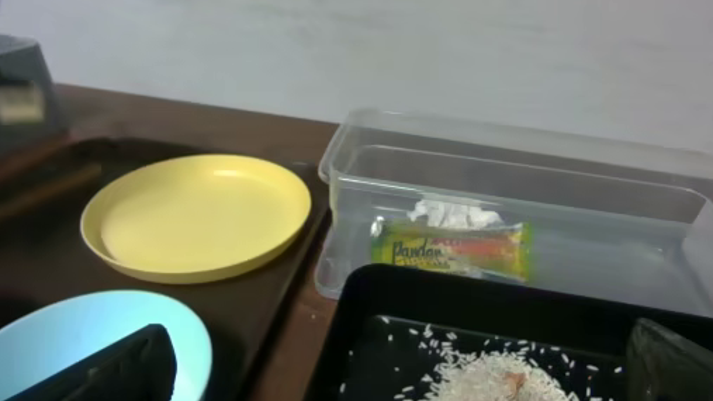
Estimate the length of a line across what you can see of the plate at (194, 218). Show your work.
Actual span ≈ 17.8 cm
Edges: (82, 219), (305, 219)
Span in pixels = 305 − 82 = 223 px
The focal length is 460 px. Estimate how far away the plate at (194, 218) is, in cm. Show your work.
Distance from the camera = focal length × actual span / span in pixels = 460 × 17.8 / 223 = 36.7 cm
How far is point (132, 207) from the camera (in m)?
0.402
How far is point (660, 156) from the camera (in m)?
0.377
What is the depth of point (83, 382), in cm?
7.0
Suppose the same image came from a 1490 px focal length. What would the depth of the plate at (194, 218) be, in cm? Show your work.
Distance from the camera = focal length × actual span / span in pixels = 1490 × 17.8 / 223 = 118.9 cm
